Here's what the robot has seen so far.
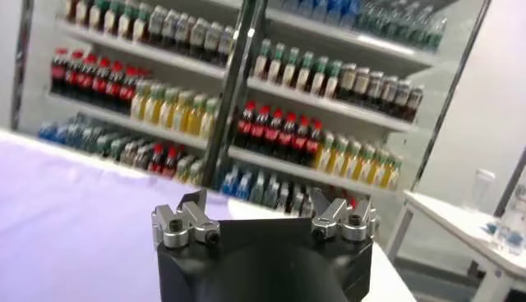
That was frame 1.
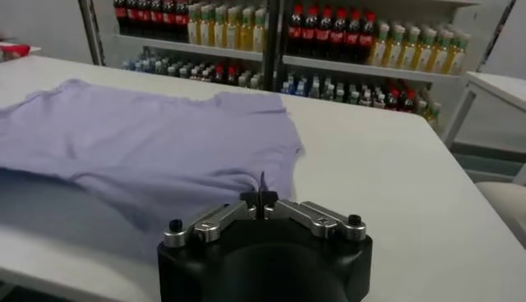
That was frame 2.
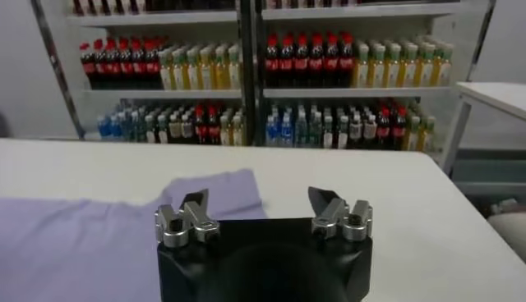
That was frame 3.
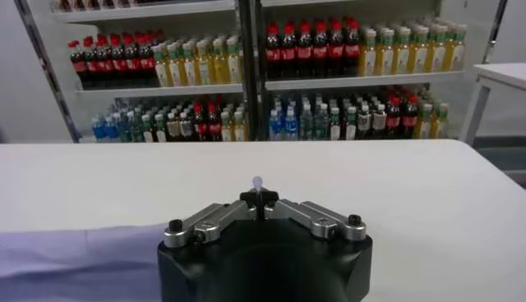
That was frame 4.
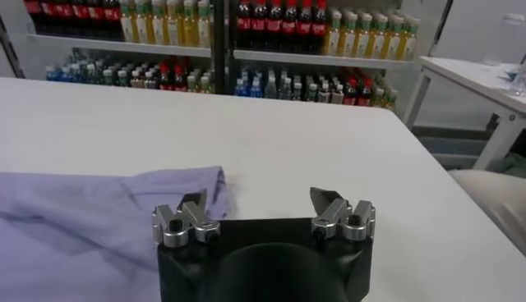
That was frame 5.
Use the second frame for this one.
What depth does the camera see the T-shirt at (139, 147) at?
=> 0.44 m
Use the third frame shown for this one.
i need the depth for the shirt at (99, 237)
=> 0.38 m
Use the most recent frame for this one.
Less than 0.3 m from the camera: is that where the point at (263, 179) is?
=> No
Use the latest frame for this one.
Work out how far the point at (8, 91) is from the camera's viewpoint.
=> 0.55 m
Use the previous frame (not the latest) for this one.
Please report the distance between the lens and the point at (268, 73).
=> 1.28 m
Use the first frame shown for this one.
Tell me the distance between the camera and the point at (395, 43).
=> 1.31 m
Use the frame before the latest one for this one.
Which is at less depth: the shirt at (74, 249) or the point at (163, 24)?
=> The shirt at (74, 249)
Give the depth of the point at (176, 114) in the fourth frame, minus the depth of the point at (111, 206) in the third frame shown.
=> 0.99 m
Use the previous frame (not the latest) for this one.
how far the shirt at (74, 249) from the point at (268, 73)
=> 1.10 m
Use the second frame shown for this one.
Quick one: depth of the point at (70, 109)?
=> 0.54 m
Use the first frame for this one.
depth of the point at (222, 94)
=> 1.23 m
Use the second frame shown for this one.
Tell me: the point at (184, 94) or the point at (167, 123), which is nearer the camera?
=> The point at (167, 123)
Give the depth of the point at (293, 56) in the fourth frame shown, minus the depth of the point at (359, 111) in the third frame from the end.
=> -0.27 m
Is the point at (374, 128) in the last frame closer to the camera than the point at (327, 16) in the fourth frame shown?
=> Yes
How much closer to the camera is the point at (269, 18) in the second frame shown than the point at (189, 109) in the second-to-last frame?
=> 0.20 m
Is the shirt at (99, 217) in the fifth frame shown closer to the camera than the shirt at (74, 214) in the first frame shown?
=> Yes
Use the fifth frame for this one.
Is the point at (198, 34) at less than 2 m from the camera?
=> Yes
